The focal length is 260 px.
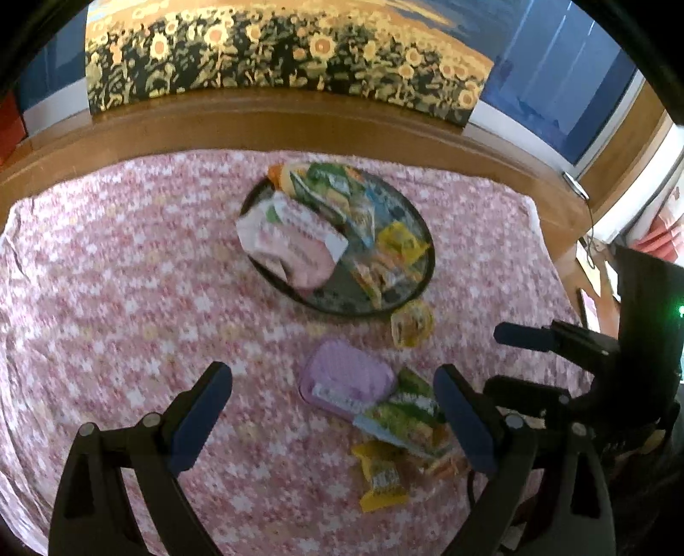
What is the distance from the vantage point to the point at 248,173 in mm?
240

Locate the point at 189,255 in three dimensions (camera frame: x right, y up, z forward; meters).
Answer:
(-0.115, 0.029, 0.188)

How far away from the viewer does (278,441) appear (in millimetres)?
142

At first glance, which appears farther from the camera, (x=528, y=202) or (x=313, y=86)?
(x=528, y=202)

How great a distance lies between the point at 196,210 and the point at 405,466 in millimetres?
264

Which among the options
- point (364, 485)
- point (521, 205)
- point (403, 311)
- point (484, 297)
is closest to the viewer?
point (364, 485)

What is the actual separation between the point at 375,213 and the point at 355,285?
8.4 cm

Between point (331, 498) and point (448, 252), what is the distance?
0.249 m

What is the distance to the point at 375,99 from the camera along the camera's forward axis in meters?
0.247

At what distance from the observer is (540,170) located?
0.350 metres

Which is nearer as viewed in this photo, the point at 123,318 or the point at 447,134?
the point at 123,318

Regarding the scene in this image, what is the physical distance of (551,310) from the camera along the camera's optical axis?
0.851 ft

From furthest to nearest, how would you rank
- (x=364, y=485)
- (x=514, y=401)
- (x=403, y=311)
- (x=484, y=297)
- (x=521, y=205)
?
1. (x=521, y=205)
2. (x=484, y=297)
3. (x=403, y=311)
4. (x=364, y=485)
5. (x=514, y=401)

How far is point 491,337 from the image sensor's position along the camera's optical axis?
0.218m

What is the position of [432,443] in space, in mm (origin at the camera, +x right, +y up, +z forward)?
(60, -90, 128)

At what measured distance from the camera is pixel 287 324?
7.13 inches

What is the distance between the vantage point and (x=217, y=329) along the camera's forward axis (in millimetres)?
168

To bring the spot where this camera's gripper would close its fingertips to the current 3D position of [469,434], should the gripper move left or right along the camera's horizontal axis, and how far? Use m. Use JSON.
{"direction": "right", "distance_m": 0.046}

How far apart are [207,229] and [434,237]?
0.225 meters

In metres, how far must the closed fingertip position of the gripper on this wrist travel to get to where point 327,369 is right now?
0.030

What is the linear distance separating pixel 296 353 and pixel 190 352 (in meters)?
0.073

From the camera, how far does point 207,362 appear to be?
0.508 ft

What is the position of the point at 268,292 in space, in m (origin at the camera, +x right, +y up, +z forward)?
(-0.047, -0.001, 0.191)

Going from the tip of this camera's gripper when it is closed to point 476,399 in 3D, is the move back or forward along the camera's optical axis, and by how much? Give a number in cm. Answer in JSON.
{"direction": "back", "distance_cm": 5.5}

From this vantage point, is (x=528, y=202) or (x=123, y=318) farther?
(x=528, y=202)

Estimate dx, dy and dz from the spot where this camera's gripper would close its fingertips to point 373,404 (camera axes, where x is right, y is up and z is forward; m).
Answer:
(0.026, -0.036, 0.023)

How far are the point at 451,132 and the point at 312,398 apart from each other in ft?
1.100
